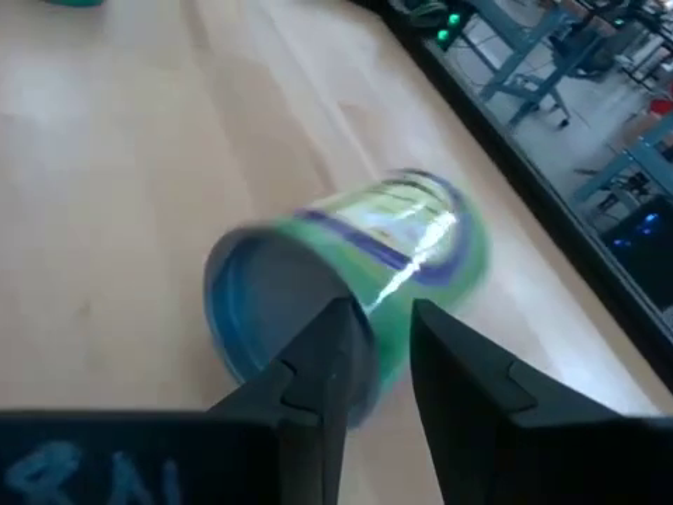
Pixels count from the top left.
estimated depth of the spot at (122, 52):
22.7 centimetres
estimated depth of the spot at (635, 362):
28.9 centimetres
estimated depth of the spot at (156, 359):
13.8 centimetres
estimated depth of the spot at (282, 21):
34.9 centimetres
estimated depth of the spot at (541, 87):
338.6 centimetres
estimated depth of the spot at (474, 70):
333.9 centimetres
